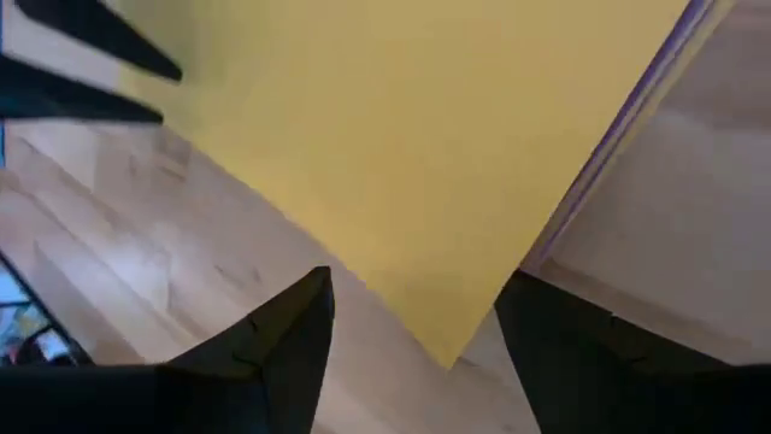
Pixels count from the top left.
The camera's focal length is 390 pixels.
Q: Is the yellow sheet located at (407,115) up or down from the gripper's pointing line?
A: Up.
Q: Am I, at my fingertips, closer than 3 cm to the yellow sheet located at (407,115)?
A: Nope.
